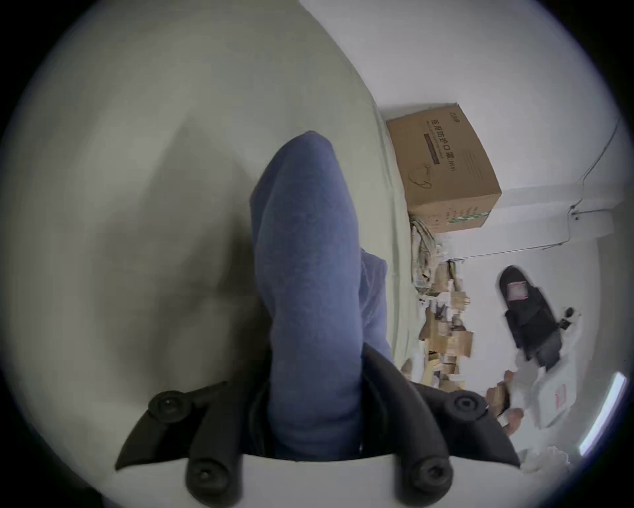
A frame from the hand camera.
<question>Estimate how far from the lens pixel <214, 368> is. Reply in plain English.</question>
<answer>Seen from the camera, pixel <214, 368> lies at a depth of 8.3 centimeters.</answer>
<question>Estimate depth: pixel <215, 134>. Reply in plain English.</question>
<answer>Pixel <215, 134> is at a depth of 8.8 centimeters.</answer>
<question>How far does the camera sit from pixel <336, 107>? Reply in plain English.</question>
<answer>The distance from the camera to pixel <336, 107> is 25.5 centimeters.</answer>
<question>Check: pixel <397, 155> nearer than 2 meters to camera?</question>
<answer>Yes</answer>
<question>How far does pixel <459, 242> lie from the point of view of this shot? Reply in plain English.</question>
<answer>Pixel <459, 242> sits 236.1 centimeters from the camera.</answer>
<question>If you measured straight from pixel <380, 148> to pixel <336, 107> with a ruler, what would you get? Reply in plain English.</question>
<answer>The real-world distance between pixel <380, 148> and pixel <336, 107> is approximately 28.5 centimeters.</answer>
